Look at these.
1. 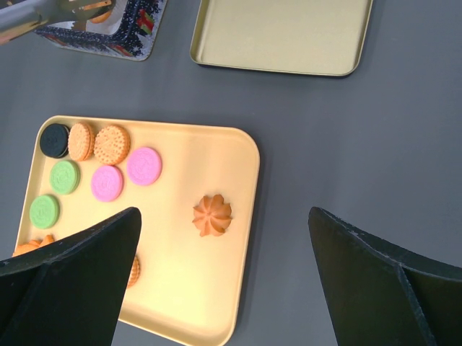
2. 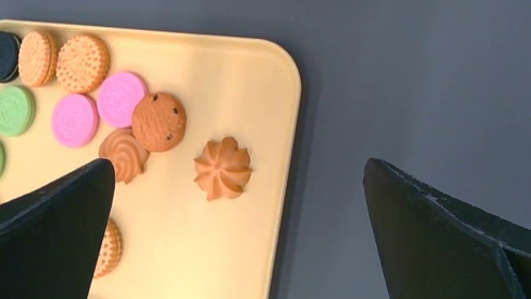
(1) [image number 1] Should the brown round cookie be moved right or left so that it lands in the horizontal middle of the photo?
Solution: Right
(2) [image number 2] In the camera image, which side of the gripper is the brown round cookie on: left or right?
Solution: Left
